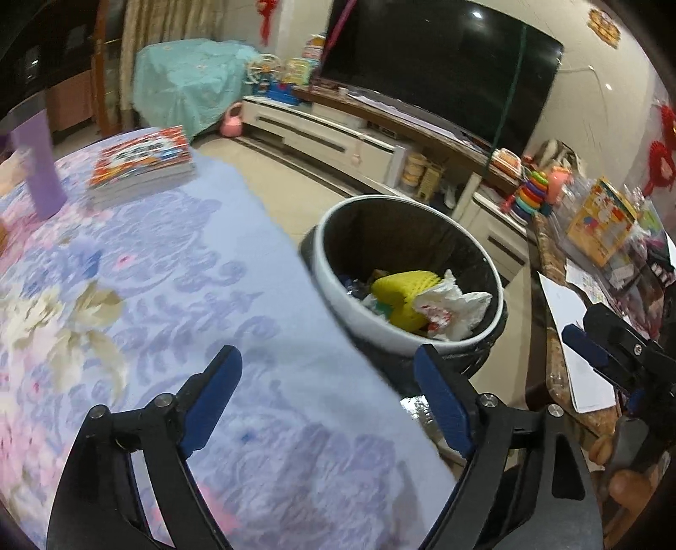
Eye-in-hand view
The distance between the camera and the yellow sponge seen at column 401, row 292 comes out to 27.9 cm.
In camera coordinates, the floral tablecloth seen at column 168, row 296 has a depth of 18.3 cm.
The yellow sponge seen at column 401, row 292 and the floral tablecloth seen at column 168, row 296 sit about 23.0 cm from each other.
From the viewpoint of this photo, the surface at column 302, row 458 is 13.1 cm away.
The distance between the camera and the surface at column 182, row 378 comes out to 15.0 cm.
By my estimate, the surface at column 324, row 138 is 122.3 cm from the camera.
